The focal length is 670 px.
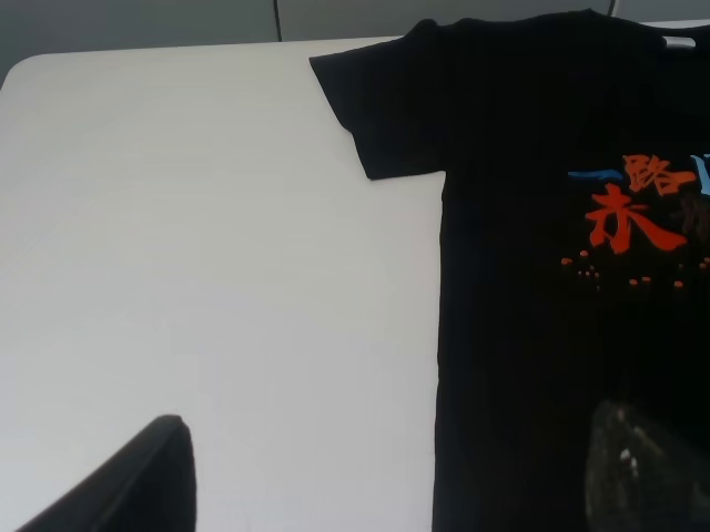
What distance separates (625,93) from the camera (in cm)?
62.6

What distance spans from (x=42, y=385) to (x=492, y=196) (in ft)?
1.167

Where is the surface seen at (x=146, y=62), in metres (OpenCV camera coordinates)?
(-0.203, -0.197, 0.669)

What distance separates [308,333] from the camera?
46.1 centimetres

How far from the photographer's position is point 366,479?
39.4cm

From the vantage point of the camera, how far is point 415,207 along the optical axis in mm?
537

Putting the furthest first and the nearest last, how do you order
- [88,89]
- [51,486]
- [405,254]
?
1. [88,89]
2. [405,254]
3. [51,486]

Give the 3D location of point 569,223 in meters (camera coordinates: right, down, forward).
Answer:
(0.168, -0.030, 0.528)

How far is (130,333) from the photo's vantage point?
464 millimetres

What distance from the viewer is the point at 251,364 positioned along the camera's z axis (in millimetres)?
447

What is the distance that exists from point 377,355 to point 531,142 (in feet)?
0.839

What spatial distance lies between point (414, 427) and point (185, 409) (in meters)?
0.143

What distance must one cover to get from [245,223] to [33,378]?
184mm

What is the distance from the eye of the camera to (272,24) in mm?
795

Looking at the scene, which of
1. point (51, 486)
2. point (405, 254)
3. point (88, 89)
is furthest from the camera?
point (88, 89)

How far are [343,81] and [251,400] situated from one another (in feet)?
1.120

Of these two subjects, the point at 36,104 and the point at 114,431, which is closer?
the point at 114,431

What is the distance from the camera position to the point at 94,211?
1.769 ft

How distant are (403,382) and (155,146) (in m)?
0.310

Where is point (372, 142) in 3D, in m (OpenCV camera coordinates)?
(0.016, -0.105, 0.590)

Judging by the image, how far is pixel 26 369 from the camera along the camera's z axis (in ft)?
1.465

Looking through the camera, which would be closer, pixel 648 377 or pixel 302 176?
pixel 648 377
